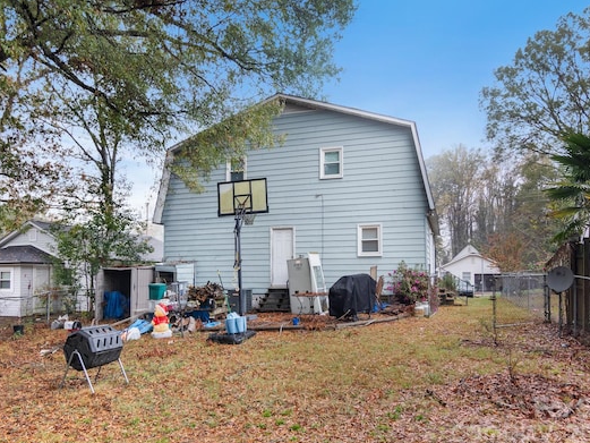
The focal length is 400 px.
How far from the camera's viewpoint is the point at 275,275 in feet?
44.2

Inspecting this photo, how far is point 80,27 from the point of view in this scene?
5.94 meters

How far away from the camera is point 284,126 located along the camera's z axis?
13.6 metres

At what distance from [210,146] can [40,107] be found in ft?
19.4

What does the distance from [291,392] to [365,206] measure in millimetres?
8619

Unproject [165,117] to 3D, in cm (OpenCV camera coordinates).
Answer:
(-290, -234, 888)

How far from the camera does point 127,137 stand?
982cm

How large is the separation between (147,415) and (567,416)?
13.6ft

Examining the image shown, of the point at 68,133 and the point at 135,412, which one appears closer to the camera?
the point at 135,412

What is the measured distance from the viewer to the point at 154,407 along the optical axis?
449 cm

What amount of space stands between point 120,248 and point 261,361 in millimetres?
8080

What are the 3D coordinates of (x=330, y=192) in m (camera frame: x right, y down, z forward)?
(1.15, -0.97, 13.06)

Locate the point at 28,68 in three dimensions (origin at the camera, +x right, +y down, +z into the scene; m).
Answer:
(-9.13, -5.24, 13.47)

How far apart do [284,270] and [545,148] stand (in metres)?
16.7

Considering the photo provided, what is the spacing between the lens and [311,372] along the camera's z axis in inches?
223

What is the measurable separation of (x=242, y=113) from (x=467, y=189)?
3002cm

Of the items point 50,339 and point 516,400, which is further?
point 50,339

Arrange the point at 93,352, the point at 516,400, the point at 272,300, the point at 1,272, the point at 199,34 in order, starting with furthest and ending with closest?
1. the point at 1,272
2. the point at 272,300
3. the point at 199,34
4. the point at 93,352
5. the point at 516,400

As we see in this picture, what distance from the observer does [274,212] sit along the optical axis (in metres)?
13.5

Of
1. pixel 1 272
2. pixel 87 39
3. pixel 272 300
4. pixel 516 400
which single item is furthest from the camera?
pixel 1 272

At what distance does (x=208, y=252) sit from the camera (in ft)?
45.8

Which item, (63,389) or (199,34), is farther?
(199,34)

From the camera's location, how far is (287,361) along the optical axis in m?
6.35
